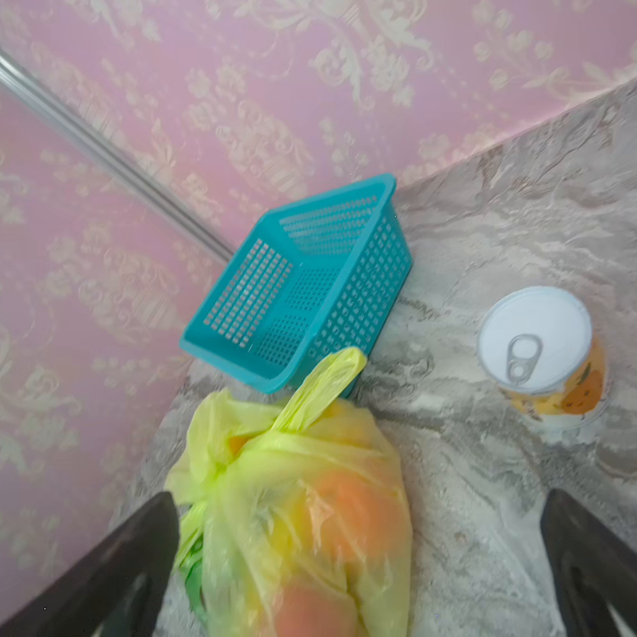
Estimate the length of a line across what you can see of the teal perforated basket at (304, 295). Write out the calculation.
Actual size ≈ 25.8 cm
Opposite edges: (248, 384), (387, 174)
Apparent size = √((387 − 248)² + (384 − 174)²) = 252 px
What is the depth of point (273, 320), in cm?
64.3
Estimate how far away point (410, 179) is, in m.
0.621
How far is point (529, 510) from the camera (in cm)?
24.7
